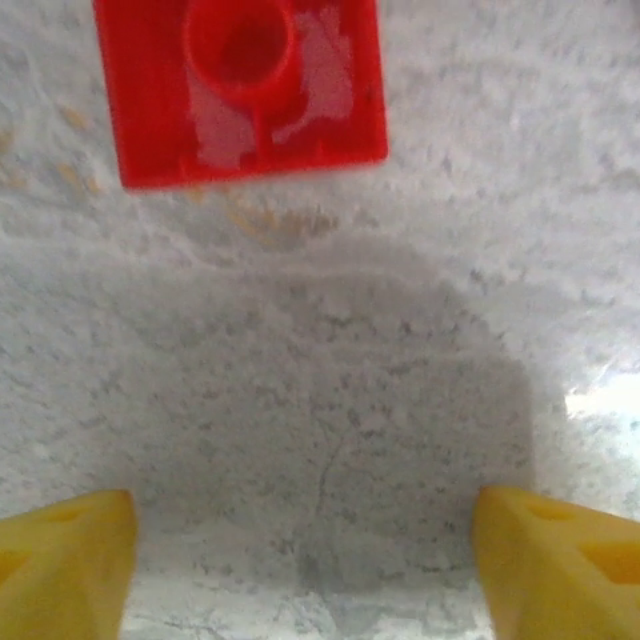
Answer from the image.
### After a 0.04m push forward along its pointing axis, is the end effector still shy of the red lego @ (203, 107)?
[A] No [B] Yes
[A]

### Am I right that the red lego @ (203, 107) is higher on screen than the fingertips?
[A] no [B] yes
[B]

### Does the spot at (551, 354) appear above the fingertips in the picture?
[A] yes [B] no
[A]

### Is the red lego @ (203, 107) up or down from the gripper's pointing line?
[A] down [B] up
[B]

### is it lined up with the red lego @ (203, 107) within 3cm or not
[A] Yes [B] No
[B]

